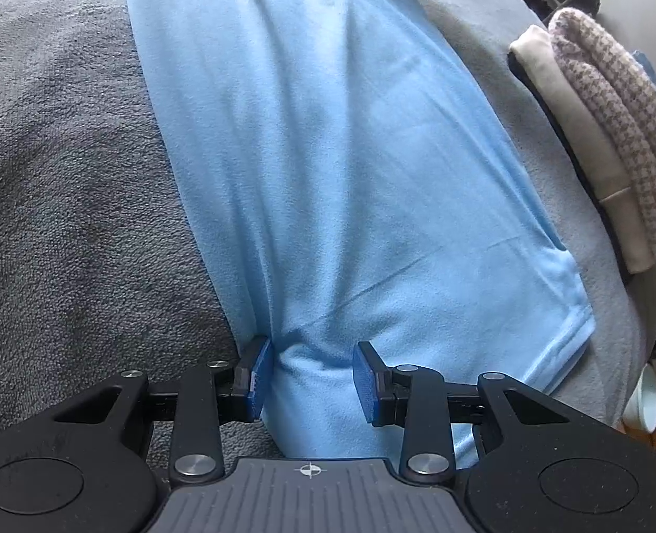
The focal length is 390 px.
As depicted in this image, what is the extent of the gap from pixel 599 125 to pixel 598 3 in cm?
139.5

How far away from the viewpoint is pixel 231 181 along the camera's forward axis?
18.1 centimetres

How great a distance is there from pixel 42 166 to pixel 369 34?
0.781ft

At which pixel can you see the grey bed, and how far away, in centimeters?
[21,175], 13.7 centimeters

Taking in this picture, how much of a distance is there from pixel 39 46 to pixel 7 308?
0.465 ft

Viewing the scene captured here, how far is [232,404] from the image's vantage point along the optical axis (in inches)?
3.82

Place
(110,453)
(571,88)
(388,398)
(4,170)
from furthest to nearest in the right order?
(571,88)
(4,170)
(388,398)
(110,453)

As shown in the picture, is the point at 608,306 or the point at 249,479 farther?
the point at 608,306

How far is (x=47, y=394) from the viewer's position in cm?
12.3

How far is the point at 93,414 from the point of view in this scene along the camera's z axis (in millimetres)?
76

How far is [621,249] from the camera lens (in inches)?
14.99

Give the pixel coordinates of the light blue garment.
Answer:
(321,149)

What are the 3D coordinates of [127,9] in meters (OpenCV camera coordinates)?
(-0.124, -0.160, 0.182)

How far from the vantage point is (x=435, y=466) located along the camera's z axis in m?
0.061

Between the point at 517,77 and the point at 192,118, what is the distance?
1.251ft

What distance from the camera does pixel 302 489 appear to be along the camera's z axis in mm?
57

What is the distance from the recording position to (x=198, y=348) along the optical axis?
0.164 m

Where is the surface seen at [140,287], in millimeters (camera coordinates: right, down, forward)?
(-81, 9, 157)

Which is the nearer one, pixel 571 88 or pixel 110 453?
pixel 110 453
